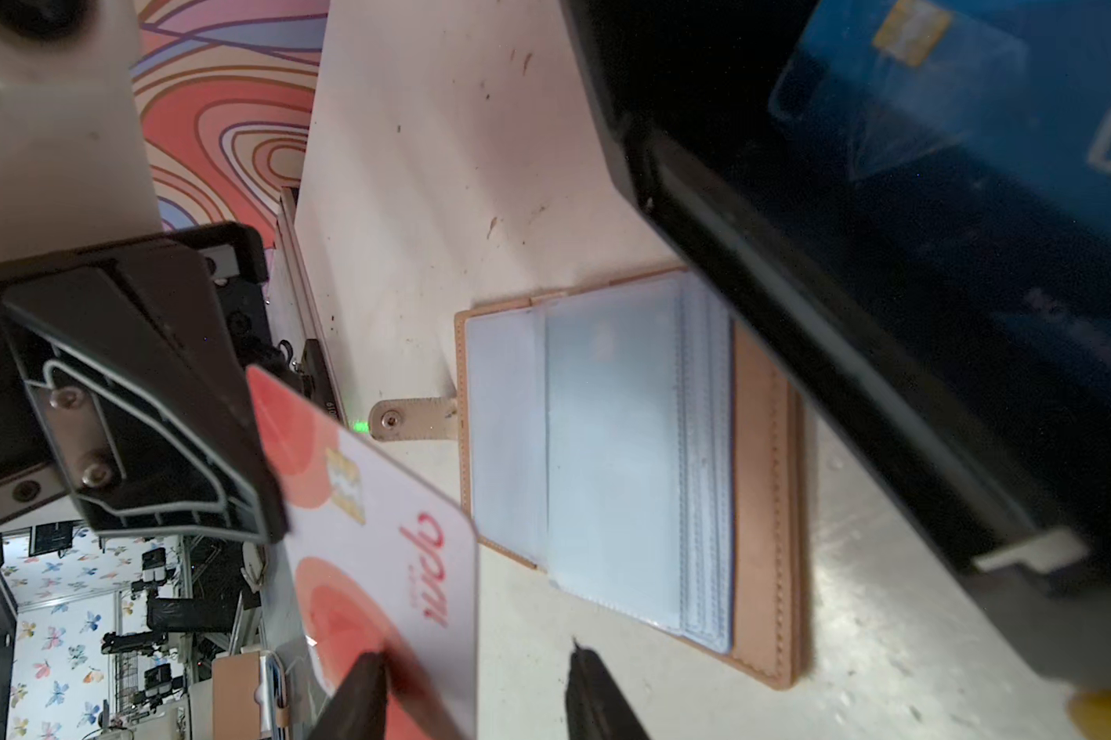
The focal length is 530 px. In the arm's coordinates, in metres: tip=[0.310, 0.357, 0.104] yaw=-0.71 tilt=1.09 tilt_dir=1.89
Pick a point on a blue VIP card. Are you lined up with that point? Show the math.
Blue VIP card: at (1054, 155)
Spot straight below the gripper: (471, 680)
Offset right in the picture ≈ 0.060 m
Offset up in the picture ≈ 0.083 m
Picture right, in the arm's axes = (cos(yaw), sin(yaw)) = (cos(-0.71), sin(-0.71)) = (0.758, -0.652)
Picture up, in the arm's axes = (-sin(yaw), cos(yaw)) = (0.652, 0.758)
Move = offset right × picture right + offset up × picture up = 0.060 × (0.758, -0.652) + 0.083 × (0.652, 0.758) = (0.100, 0.024) m
New position = tip + move = (0.310, 0.357) + (0.100, 0.024) = (0.410, 0.381) m
Length of the move = √(0.100² + 0.024²) = 0.103 m
Lined up (within 0.02 m)? 0.103 ≥ 0.02, so no
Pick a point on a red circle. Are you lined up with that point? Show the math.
Red circle: at (345, 616)
Spot straight below the gripper: (471, 680)
Offset right in the picture ≈ -0.016 m
Offset up in the picture ≈ 0.008 m
Picture right, in the arm's axes = (cos(yaw), sin(yaw)) = (cos(-0.71), sin(-0.71)) = (0.758, -0.652)
Picture up, in the arm's axes = (-sin(yaw), cos(yaw)) = (0.652, 0.758)
Move = offset right × picture right + offset up × picture up = -0.016 × (0.758, -0.652) + 0.008 × (0.652, 0.758) = (-0.007, 0.016) m
New position = tip + move = (0.310, 0.357) + (-0.007, 0.016) = (0.303, 0.373) m
Length of the move = √((-0.007)² + 0.016²) = 0.017 m
Lined up (within 0.02 m)? 0.017 < 0.02, so yes
